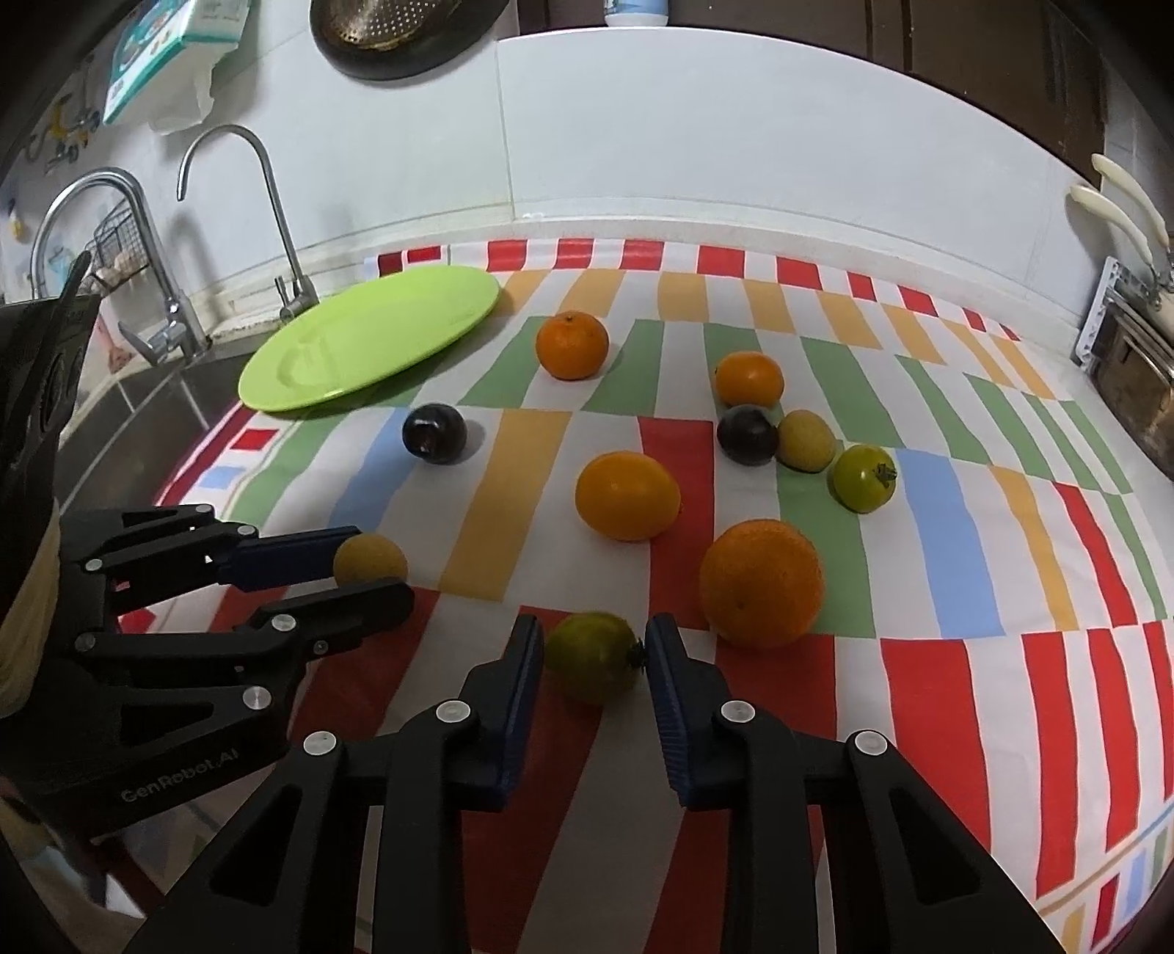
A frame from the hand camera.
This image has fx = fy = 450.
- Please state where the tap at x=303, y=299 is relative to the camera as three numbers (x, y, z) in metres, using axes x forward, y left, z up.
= [0.368, 0.306, 0.216]
